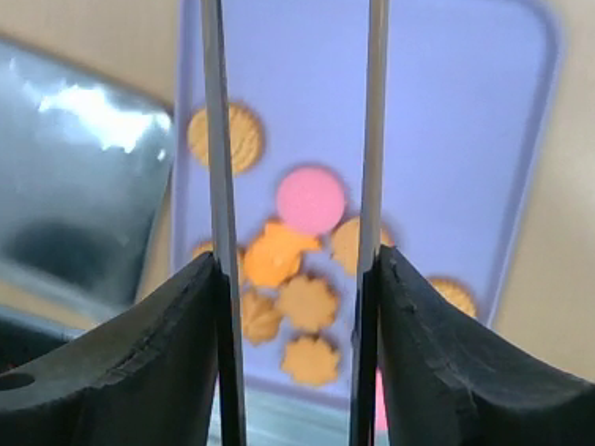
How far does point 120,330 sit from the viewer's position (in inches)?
3.83

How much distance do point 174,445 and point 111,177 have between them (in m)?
0.367

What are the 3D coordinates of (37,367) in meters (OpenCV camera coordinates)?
(-0.034, 0.019, 0.084)

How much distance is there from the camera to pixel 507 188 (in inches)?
14.68

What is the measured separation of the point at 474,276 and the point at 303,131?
0.144 meters

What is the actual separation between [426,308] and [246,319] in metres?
0.351

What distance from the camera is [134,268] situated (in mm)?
464

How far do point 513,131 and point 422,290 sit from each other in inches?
10.85

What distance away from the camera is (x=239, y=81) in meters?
0.387

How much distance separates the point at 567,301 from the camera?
39.6 cm

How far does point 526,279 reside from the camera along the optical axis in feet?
1.299

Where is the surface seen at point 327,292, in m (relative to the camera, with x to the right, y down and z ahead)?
(0.020, 0.046, 0.419)

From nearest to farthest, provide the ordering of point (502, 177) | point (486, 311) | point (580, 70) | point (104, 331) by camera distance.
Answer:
point (104, 331)
point (580, 70)
point (502, 177)
point (486, 311)

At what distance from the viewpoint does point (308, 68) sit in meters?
0.373

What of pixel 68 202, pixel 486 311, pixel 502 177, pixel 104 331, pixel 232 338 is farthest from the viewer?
pixel 68 202

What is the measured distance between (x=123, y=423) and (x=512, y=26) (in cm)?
32.6

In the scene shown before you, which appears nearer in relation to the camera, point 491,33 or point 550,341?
point 491,33

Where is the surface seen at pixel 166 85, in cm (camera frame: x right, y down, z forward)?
(-8.4, -8.9, 40.1)

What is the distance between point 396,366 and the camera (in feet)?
0.304

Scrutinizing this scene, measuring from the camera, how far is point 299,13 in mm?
361

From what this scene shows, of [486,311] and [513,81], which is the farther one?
[486,311]

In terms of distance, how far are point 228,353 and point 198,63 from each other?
0.290m
